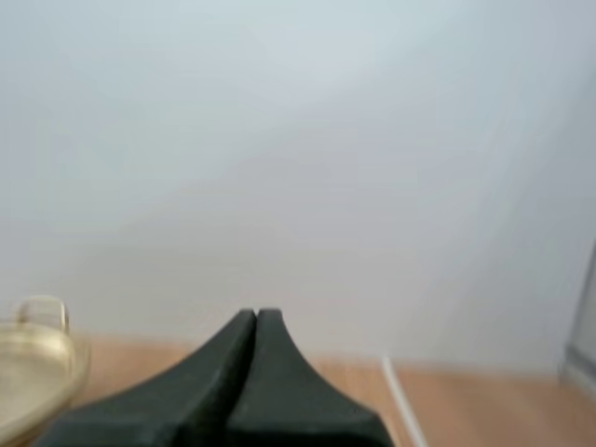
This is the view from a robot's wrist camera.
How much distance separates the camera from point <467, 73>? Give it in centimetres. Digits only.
44.0
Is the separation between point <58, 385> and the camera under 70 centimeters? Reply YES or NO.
YES.
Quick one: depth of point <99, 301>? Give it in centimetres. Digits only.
48.7
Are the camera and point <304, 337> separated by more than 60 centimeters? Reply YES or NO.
NO.
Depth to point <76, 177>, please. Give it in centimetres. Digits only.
45.6
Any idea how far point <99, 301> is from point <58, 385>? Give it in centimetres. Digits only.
18.6
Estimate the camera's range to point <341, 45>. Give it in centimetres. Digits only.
43.1
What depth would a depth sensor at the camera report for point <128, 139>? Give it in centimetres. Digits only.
44.7
